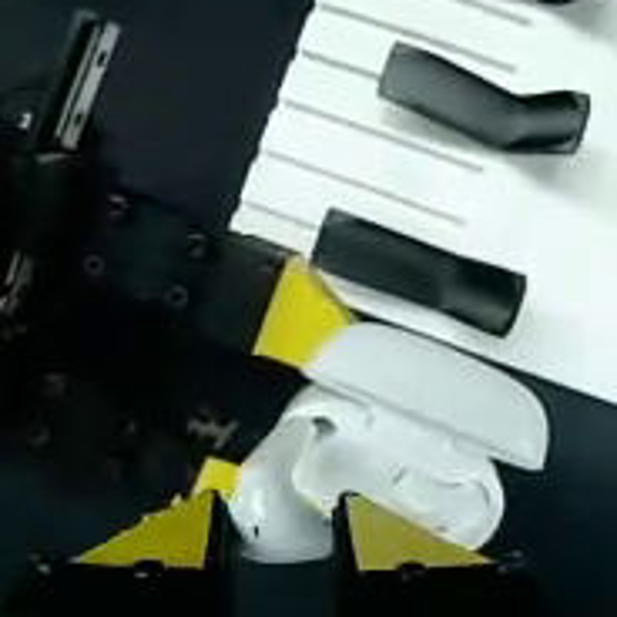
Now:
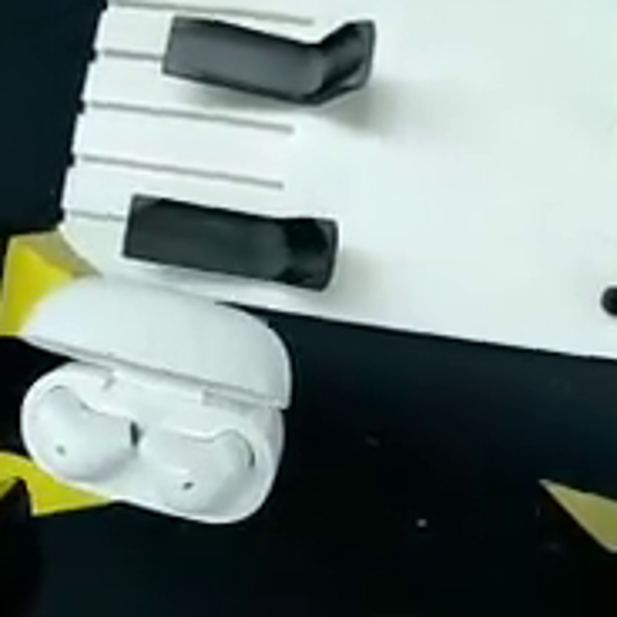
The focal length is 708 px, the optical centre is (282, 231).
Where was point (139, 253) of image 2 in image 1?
[327, 265]
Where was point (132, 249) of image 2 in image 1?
[320, 260]
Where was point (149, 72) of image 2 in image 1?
[354, 86]
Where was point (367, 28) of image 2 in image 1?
[583, 100]
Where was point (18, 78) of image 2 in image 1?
[205, 60]
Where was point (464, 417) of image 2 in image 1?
[578, 470]
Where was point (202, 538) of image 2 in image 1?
hidden
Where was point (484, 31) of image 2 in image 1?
out of view
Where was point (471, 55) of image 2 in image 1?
out of view
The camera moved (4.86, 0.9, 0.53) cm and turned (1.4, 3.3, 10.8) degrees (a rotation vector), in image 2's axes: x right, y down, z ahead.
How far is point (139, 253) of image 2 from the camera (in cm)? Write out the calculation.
Same point in image 1: (327, 265)
Lens distortion: small
Without the rotation = (327, 265) rotated by (-1.4, -3.3, -10.8) degrees = (294, 277)
Disparity in x = 294 − 139 = 155 px
Pixels from centre = 294 − 282 = 12 px
Depth = (focal length × move right − pixels from centre × move ahead) / disparity = (708 × 4.86 − 12 × 0.53) / 155 = (3440.88 − 6.36) / 155 = 3434.52 / 155 = 22.2 cm
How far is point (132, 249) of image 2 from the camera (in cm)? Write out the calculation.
Same point in image 1: (320, 260)
Lens distortion: small
Without the rotation = (320, 260) rotated by (-1.4, -3.3, -10.8) degrees = (286, 273)
Disparity in x = 286 − 132 = 154 px
Pixels from centre = 286 − 282 = 4 px
Depth = (focal length × move right − pixels from centre × move ahead) / disparity = (708 × 4.86 − 4 × 0.53) / 154 = (3440.88 − 2.12) / 154 = 3438.76 / 154 = 22.3 cm
